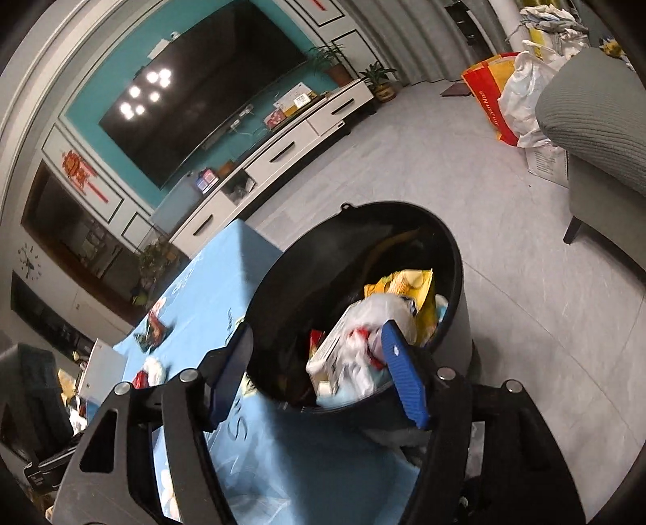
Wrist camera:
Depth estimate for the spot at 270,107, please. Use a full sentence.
The estimated depth of the spot at 270,107 from the camera is 1.76 metres.
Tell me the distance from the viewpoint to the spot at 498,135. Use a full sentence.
The distance between the lens and the spot at 498,135 is 0.77 metres.
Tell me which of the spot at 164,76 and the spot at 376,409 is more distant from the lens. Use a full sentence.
Of the pair the spot at 164,76 and the spot at 376,409, the one farther out is the spot at 164,76.
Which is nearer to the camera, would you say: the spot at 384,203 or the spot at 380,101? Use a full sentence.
From the camera's viewpoint, the closer of the spot at 384,203 and the spot at 380,101 is the spot at 384,203.
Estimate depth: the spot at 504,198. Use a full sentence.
In camera coordinates, the spot at 504,198 has a depth of 0.61 metres.
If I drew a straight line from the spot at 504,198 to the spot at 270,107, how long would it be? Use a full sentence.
The straight-line distance between the spot at 504,198 and the spot at 270,107 is 1.87 metres.
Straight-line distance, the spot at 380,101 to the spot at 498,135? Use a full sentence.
As the crow flies, the spot at 380,101 to the spot at 498,135 is 1.42 metres.
